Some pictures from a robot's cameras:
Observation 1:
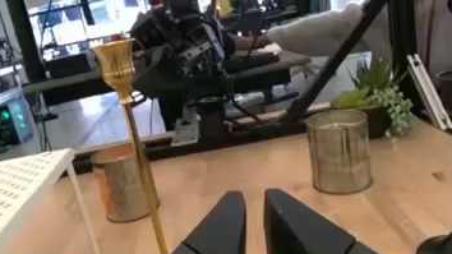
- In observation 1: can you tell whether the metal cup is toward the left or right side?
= right
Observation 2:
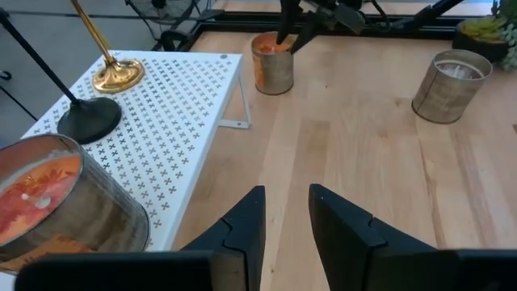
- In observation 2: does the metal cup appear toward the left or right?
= right
